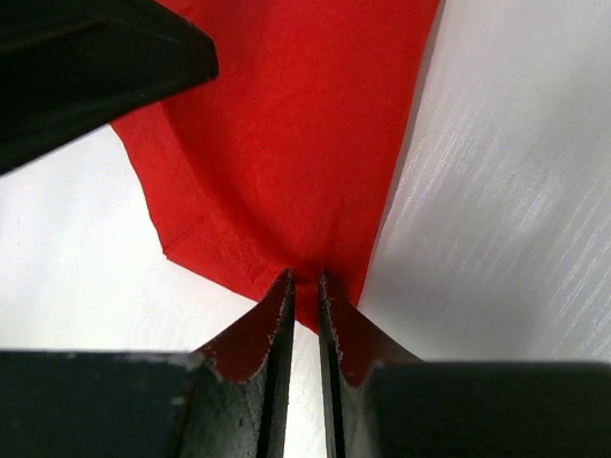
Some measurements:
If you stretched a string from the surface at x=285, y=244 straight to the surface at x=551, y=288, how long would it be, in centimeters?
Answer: 8.2 centimeters.
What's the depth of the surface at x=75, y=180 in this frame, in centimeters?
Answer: 23.0 centimeters.
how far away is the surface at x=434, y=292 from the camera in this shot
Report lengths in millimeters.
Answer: 131 millimeters.
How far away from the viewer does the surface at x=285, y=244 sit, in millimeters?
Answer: 155 millimeters.
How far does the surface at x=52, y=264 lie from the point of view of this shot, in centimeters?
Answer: 24.9 centimeters.
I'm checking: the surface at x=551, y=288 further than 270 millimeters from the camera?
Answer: No.
